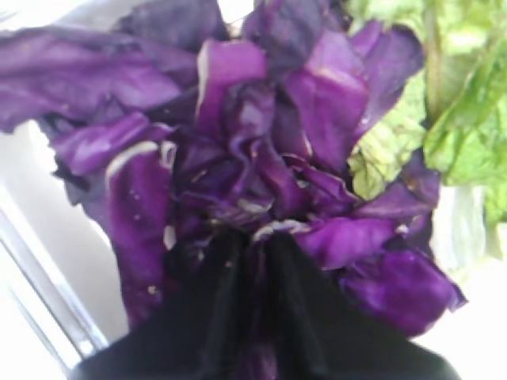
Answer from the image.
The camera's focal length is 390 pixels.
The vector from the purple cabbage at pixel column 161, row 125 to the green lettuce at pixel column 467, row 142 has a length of 0.08 meters.
